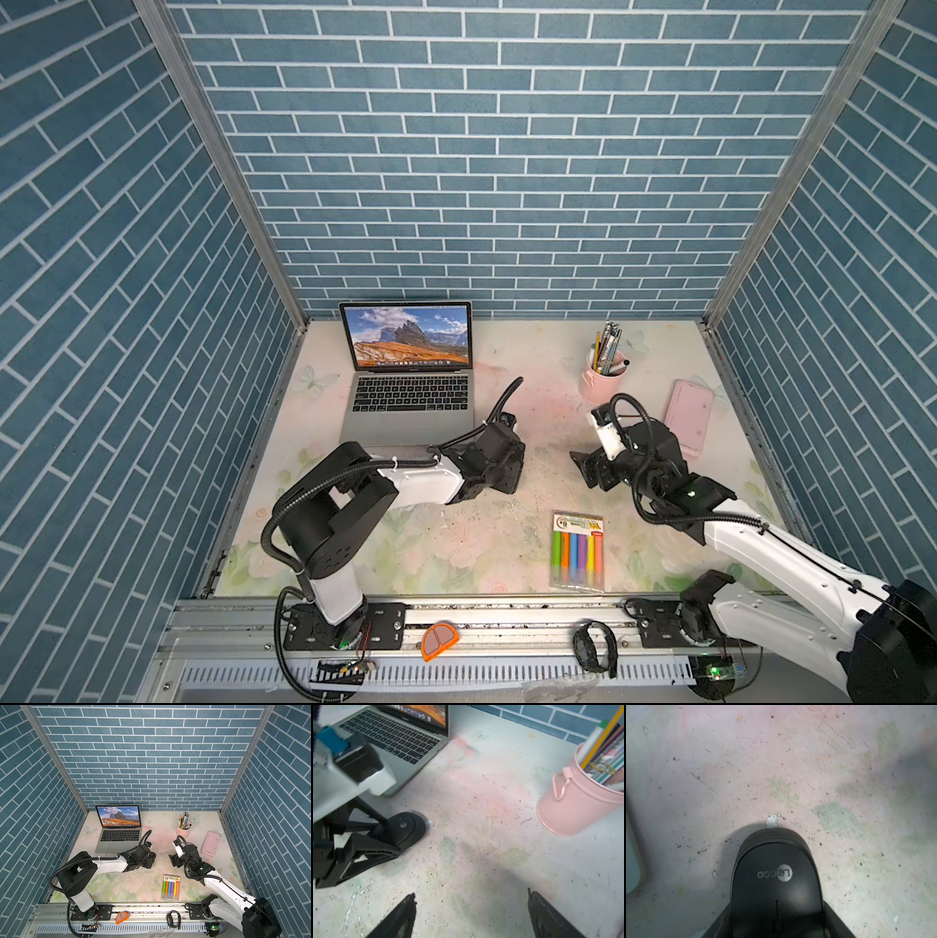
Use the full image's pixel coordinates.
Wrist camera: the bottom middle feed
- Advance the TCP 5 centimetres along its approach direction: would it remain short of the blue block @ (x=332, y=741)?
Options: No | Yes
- Yes
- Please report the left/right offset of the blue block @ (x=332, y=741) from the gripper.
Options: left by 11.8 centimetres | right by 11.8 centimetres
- left by 11.8 centimetres
